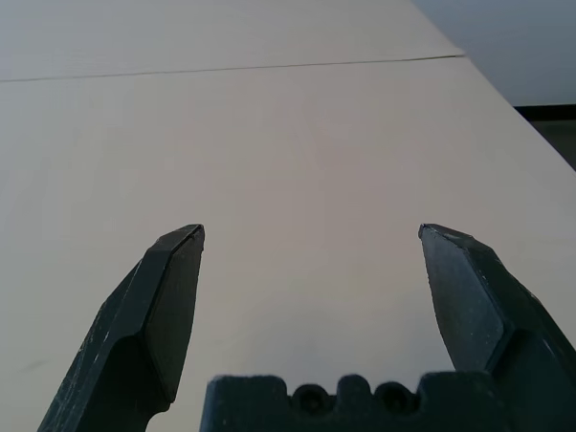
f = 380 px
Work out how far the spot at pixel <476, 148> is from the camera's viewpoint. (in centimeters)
Looks like 30.5 centimeters.
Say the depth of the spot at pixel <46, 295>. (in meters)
About 0.217 meters from the camera.
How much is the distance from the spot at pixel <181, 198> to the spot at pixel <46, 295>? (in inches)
Just about 4.1 inches.
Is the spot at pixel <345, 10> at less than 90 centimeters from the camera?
yes
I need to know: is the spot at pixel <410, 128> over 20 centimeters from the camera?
yes
